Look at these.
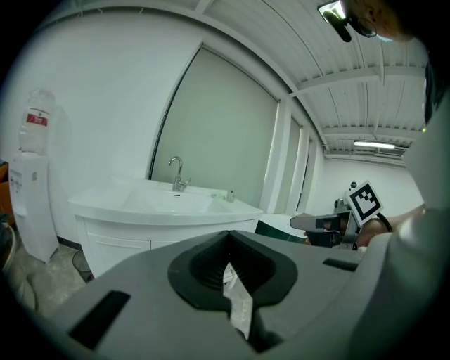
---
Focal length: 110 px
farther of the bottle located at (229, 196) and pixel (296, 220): The bottle located at (229, 196).
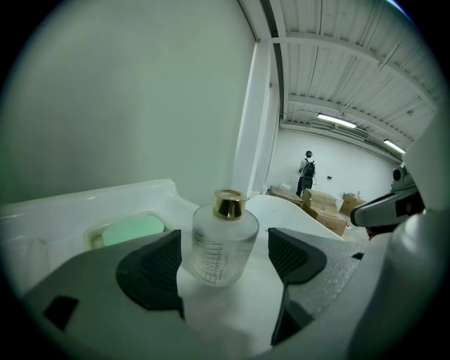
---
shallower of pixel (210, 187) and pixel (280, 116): Pixel (210, 187).
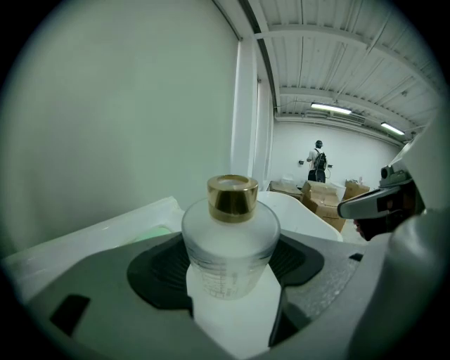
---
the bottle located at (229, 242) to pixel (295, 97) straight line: 3872 mm.
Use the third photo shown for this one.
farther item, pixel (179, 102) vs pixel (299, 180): Pixel (299, 180).
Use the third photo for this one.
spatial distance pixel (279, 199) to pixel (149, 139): 1509 mm.
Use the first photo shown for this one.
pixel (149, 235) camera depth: 360 mm.
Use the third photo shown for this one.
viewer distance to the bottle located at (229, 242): 63 mm.
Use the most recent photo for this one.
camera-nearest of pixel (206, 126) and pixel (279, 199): Pixel (206, 126).
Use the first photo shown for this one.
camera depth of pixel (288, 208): 2351 mm.
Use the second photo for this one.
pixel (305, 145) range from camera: 3449 mm.
